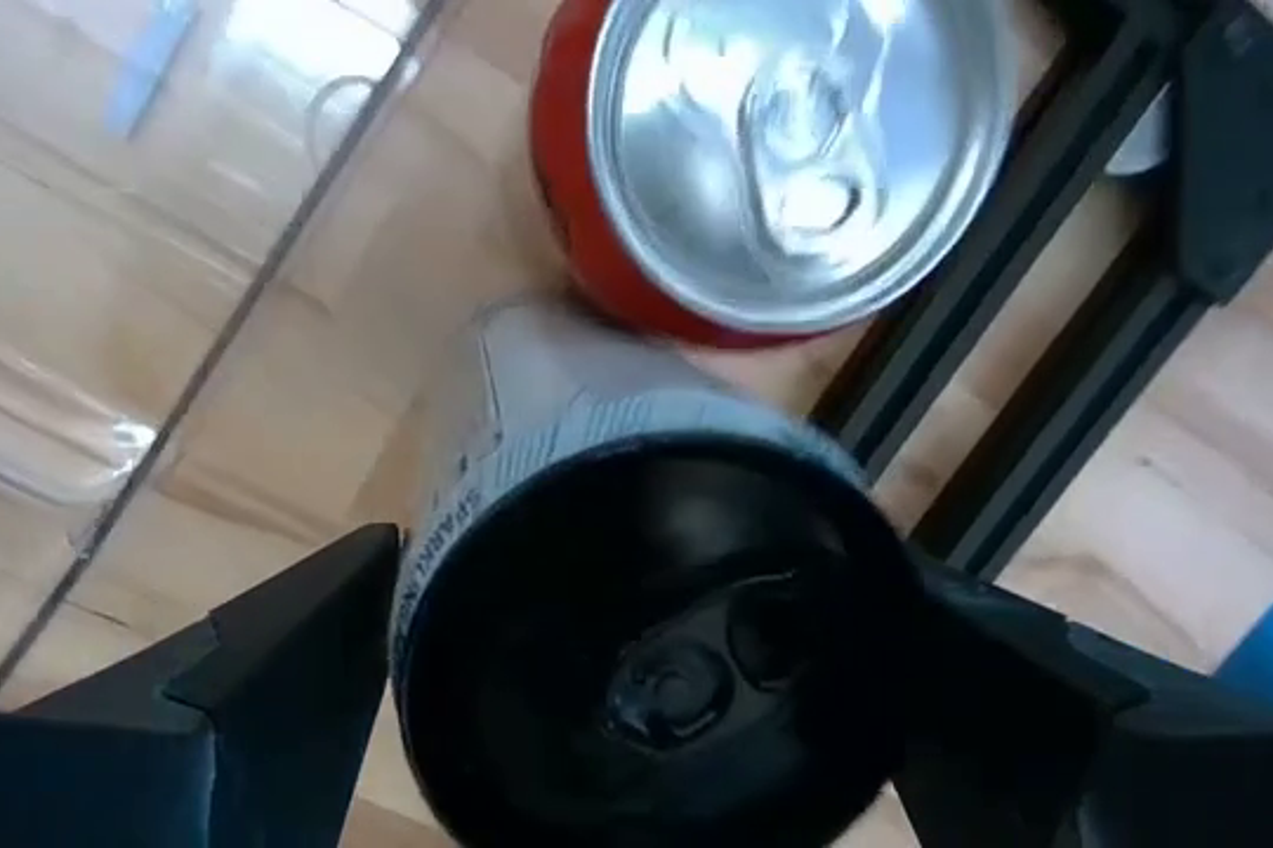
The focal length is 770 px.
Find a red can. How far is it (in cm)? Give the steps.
Position in the image: (776, 154)
Opposite edges: (543, 174), (993, 174)
Size in the image = 993 − 543 = 450 px
True size ≈ 5.9 cm
Distance = focal length × true size ÷ size in the image = 770 × 5.9 ÷ 450 = 10.1 cm
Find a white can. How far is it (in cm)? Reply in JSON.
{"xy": [597, 460], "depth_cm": 7.9}
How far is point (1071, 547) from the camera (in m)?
0.26
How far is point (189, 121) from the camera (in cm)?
19.7
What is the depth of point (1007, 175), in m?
0.21
